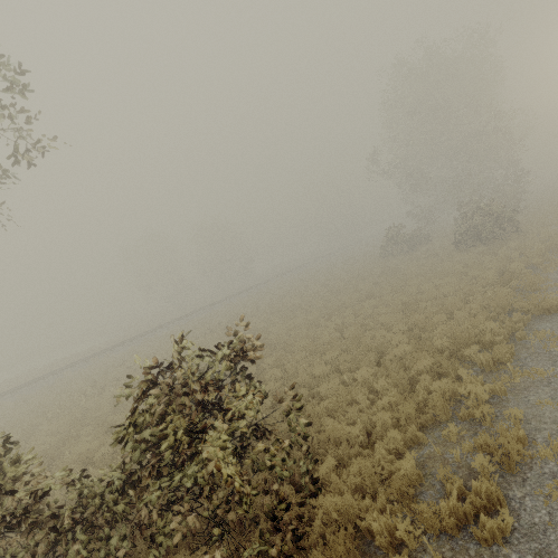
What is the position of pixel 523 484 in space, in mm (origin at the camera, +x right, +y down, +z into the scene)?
(3747, 3153, 5056)

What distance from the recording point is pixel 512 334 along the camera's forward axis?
9.93 m

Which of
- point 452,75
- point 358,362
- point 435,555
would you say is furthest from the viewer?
point 452,75

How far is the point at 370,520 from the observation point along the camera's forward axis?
5278 millimetres

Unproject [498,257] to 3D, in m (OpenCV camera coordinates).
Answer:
(11.48, -1.07, 17.97)

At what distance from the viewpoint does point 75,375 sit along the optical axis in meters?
29.1

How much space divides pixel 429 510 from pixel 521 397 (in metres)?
3.73

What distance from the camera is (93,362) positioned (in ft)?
102

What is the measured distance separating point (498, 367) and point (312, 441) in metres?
5.03

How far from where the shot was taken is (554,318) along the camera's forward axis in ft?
32.9

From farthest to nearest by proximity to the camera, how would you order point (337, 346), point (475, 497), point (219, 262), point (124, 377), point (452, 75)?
point (219, 262), point (452, 75), point (124, 377), point (337, 346), point (475, 497)

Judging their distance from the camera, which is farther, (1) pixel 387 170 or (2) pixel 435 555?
(1) pixel 387 170

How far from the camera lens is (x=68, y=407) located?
765 inches

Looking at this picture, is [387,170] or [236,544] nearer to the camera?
[236,544]

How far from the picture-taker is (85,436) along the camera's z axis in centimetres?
1414

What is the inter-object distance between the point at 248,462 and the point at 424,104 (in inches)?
1321

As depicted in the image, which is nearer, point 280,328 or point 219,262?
point 280,328

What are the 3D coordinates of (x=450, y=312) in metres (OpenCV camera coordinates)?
(6.66, 1.33, 13.37)

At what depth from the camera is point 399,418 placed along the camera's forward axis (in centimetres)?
790
